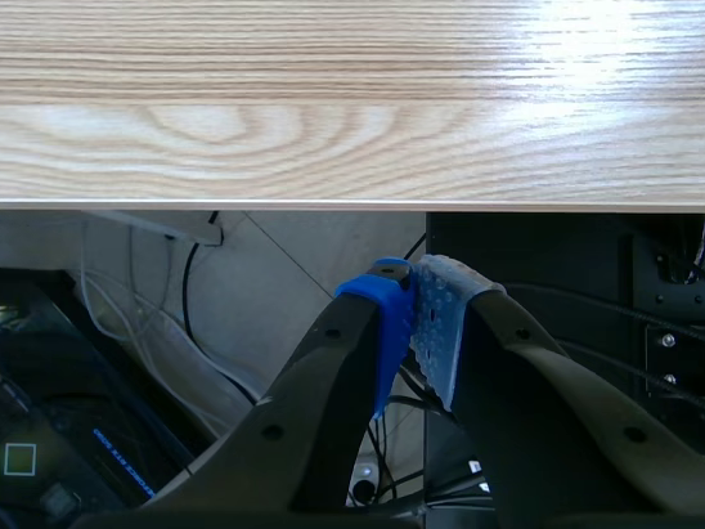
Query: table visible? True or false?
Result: True
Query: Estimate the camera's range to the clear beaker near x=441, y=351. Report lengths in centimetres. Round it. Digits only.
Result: Can't see any clear beaker
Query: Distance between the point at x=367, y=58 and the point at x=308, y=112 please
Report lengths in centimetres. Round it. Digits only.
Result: 3
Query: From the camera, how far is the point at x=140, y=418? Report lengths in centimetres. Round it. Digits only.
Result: 82
